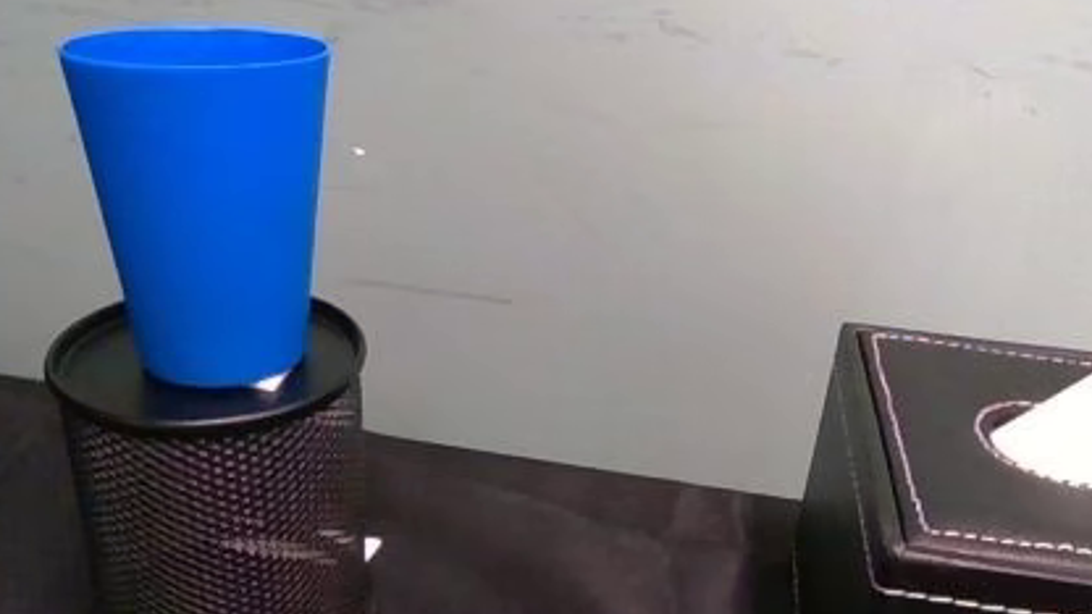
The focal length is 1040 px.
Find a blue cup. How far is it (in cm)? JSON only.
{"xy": [200, 119], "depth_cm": 22.5}
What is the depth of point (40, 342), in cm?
80.3
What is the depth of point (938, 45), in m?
0.556
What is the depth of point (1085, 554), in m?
0.222
